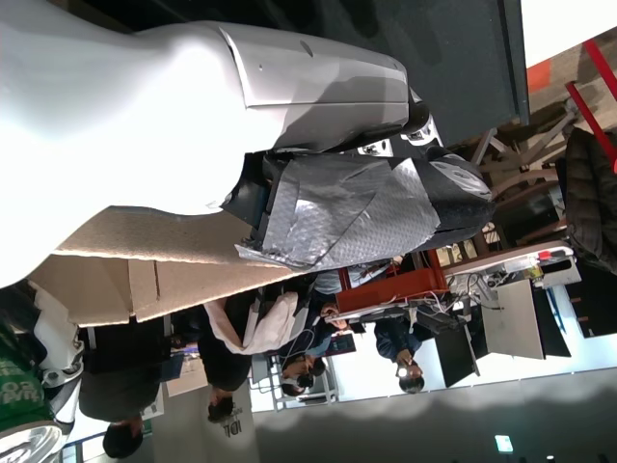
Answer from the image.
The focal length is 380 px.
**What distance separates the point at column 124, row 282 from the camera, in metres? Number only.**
0.264

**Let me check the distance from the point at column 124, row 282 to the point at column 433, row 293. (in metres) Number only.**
1.160

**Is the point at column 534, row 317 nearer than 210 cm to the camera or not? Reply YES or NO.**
YES

